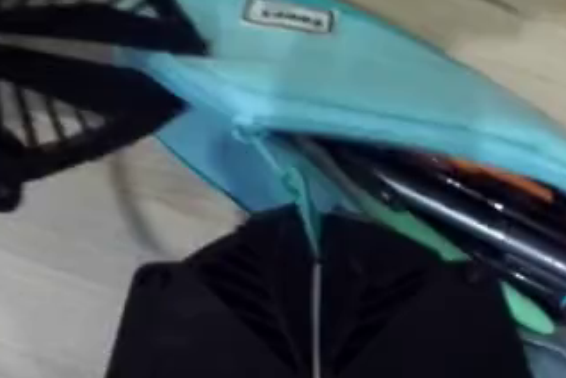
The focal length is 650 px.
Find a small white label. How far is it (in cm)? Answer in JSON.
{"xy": [280, 18], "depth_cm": 22.7}
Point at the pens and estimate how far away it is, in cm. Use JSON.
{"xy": [499, 225], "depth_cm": 24.9}
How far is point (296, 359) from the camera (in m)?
0.140
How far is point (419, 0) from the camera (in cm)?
27.3
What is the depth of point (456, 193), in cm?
24.9
